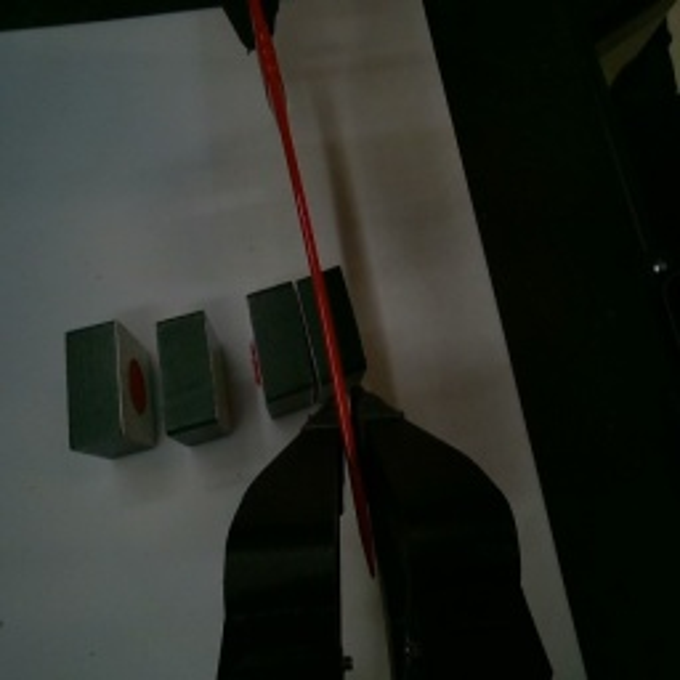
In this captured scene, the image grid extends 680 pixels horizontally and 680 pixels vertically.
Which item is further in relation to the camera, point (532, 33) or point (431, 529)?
point (532, 33)

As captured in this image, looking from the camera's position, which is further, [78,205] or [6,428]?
[78,205]

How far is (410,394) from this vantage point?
18.7cm

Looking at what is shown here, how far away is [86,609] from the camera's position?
0.522ft

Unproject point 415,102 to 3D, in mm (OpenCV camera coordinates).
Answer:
(41, -99, 226)

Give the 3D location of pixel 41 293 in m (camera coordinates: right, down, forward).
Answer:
(-0.139, -0.017, 0.188)

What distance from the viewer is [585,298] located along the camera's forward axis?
202 mm

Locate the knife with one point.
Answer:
(309,243)

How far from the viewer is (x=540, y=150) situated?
0.222 m

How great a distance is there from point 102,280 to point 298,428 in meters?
0.107

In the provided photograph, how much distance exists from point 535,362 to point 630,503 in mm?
60

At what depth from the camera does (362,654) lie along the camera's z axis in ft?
0.524

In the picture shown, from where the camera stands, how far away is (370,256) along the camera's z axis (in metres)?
0.202

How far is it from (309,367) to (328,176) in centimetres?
9.5

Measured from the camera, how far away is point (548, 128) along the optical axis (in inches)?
8.87

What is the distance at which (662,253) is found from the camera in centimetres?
21.1

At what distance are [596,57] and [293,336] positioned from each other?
0.743ft
